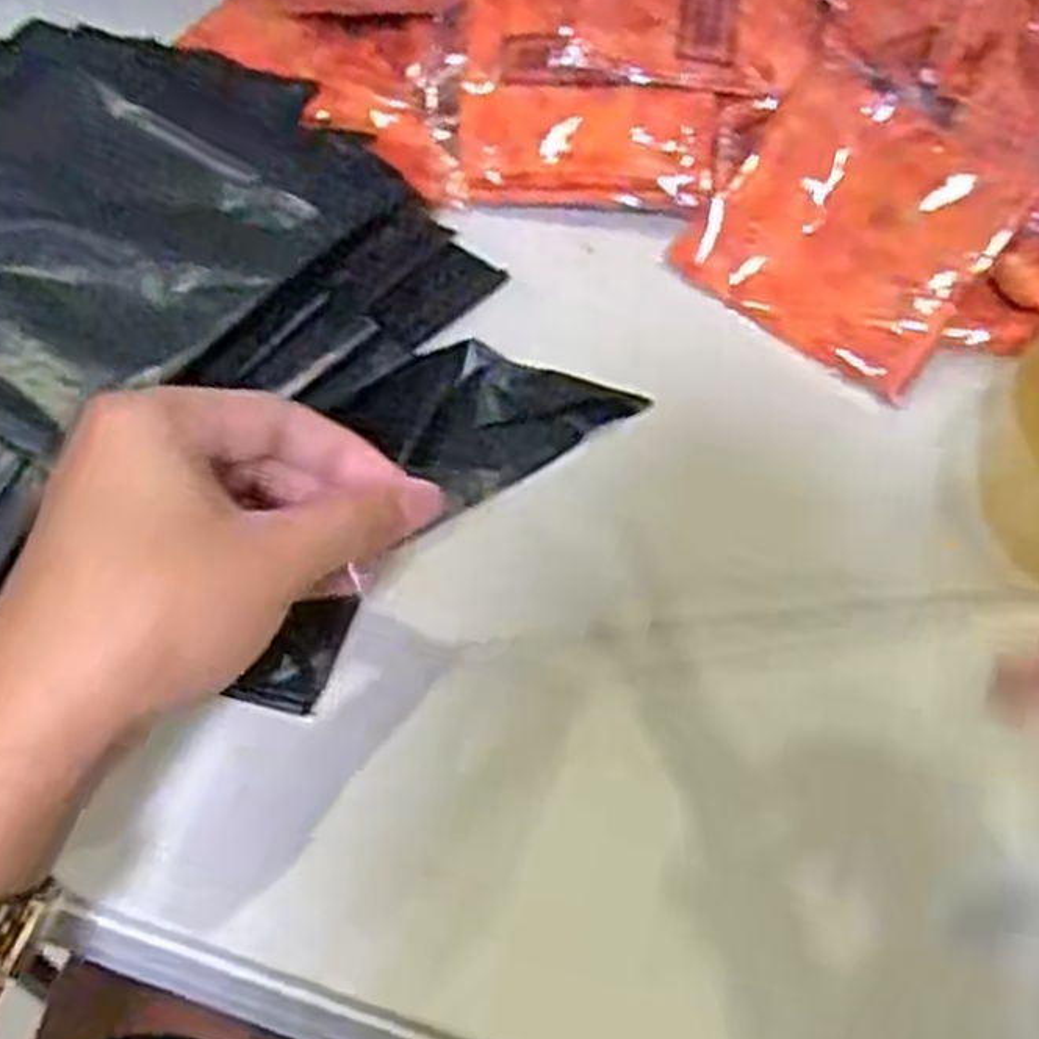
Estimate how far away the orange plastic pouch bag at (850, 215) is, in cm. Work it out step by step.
Opposite edges: (928, 113), (776, 339)
True size ≈ 12.4 cm
Apparent size = √((928 − 776)² + (339 − 113)²) = 272 px
Focal length ≈ 1200 px
Distance = focal length × true size / apparent size = 1200 × 12.4 / 272 = 54.7 cm
